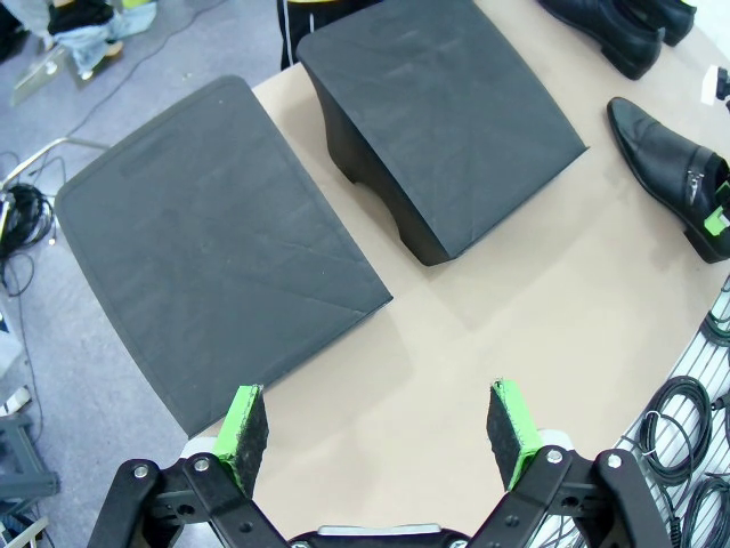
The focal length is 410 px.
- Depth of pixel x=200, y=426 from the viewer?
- about 0.313 meters
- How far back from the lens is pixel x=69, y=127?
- about 1.422 meters
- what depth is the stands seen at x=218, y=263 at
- about 0.322 meters
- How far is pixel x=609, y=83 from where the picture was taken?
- about 0.497 meters
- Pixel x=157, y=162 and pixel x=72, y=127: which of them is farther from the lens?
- pixel x=72, y=127
